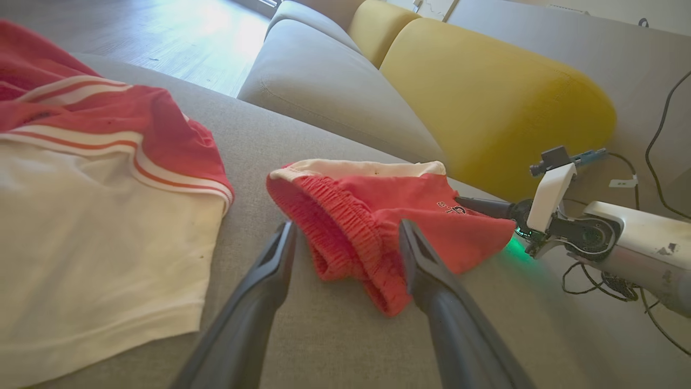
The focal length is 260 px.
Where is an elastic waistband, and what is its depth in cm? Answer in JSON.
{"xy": [345, 227], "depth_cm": 15.8}
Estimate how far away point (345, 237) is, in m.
0.171
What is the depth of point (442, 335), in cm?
6.8
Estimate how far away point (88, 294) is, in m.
0.115
